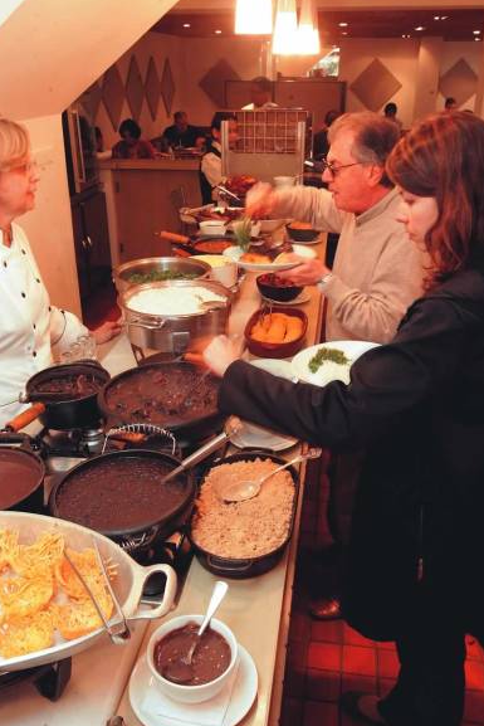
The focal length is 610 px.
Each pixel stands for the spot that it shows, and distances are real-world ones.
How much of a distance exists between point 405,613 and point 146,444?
847mm

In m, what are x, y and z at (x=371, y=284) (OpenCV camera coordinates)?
(0.47, -0.28, 2.22)

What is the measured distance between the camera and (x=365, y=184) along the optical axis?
223 centimetres

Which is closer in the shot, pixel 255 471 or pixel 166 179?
pixel 255 471

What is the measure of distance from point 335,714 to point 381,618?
0.63 meters

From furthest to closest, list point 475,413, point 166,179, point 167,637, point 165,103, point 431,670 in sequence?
1. point 165,103
2. point 166,179
3. point 431,670
4. point 475,413
5. point 167,637

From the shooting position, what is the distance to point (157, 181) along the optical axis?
24.3ft

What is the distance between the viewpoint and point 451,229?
1229 mm

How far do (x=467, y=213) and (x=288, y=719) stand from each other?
5.75 feet

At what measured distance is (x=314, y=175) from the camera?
5.31 m

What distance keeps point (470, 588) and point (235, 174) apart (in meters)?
4.06

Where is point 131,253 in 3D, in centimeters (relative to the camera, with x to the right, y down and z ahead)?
(-139, -138, 771)

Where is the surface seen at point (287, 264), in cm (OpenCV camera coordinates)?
(17, -36, 227)

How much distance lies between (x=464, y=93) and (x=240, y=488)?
17235 mm

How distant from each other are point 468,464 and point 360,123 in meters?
1.40

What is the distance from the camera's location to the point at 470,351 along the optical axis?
4.08 feet

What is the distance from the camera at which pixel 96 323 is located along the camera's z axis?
6071mm

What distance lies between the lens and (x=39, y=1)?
2303mm

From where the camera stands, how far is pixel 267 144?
16.0 feet

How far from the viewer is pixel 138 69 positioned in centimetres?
1128

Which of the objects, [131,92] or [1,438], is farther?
[131,92]

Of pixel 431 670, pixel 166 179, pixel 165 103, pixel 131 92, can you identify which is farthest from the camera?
pixel 165 103

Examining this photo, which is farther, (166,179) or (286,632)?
(166,179)
